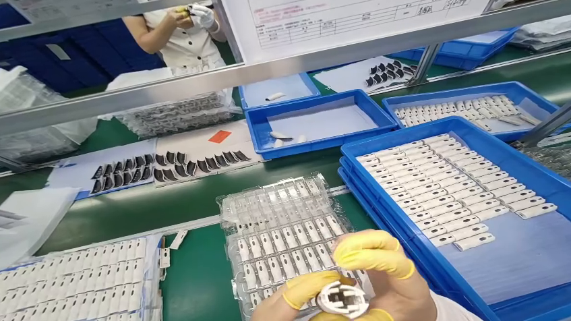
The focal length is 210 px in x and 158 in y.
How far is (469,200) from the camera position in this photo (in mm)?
487

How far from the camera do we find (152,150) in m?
1.069

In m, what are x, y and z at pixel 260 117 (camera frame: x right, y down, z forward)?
(-0.122, -0.270, 1.102)

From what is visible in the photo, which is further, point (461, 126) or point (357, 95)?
point (357, 95)

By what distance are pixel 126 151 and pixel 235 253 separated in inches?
36.21

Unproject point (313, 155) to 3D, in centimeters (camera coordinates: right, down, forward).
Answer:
(12.0, -2.4, 91.5)

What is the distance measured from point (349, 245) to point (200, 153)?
3.084 feet

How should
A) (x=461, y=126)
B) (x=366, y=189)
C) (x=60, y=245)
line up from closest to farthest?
(x=366, y=189) → (x=461, y=126) → (x=60, y=245)

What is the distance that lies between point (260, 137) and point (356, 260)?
0.923 metres

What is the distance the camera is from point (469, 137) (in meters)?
0.612

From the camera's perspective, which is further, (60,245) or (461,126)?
(60,245)

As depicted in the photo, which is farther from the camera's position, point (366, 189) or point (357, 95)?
point (357, 95)

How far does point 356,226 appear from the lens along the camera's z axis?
61.0cm

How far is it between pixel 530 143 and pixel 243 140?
1.092 m

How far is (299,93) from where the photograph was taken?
1255mm

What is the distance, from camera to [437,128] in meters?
0.658

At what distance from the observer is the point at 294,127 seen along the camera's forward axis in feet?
3.338

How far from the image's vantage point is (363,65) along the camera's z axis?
4.385ft

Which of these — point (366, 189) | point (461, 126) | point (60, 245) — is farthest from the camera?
point (60, 245)

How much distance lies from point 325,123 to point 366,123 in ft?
0.604

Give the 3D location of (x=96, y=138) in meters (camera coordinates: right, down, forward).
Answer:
(-1.143, -0.168, 1.389)

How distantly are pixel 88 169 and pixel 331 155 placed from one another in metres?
1.127

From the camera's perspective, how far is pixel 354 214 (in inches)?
25.02
